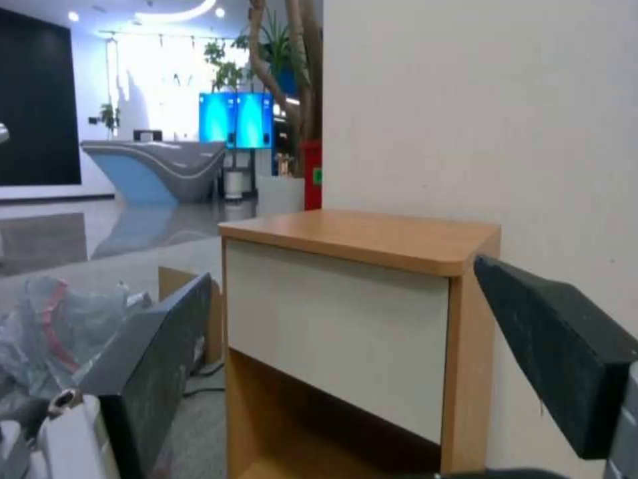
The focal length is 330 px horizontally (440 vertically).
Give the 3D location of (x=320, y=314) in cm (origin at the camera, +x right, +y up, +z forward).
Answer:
(0.2, -8.0, 46.3)

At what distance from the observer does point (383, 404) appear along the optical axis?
1.376 ft

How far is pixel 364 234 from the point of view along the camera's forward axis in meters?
0.477

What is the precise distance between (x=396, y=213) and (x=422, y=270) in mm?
382

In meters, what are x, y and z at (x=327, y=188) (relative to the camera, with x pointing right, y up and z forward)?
(0.020, 0.094, 0.810)

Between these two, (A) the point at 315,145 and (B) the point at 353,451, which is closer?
(B) the point at 353,451

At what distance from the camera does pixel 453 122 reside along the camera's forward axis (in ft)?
2.070

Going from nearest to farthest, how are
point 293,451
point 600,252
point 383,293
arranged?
1. point 383,293
2. point 600,252
3. point 293,451

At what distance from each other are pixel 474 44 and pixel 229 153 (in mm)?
5863

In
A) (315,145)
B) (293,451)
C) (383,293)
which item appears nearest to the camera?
(383,293)

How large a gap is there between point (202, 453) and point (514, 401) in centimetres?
69.8

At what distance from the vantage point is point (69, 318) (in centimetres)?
82.9

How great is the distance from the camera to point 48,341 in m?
0.793

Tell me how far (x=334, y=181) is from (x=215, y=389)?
1.993ft

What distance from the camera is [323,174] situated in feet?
2.661

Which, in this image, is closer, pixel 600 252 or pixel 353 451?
pixel 600 252

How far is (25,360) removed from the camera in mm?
772

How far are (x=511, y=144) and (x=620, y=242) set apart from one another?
0.660 ft

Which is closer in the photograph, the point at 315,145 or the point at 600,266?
the point at 600,266

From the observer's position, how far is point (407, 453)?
68.2 centimetres

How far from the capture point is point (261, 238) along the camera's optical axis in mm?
489

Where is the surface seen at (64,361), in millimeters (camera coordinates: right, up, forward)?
(-629, -225, 792)

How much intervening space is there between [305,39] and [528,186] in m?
0.759
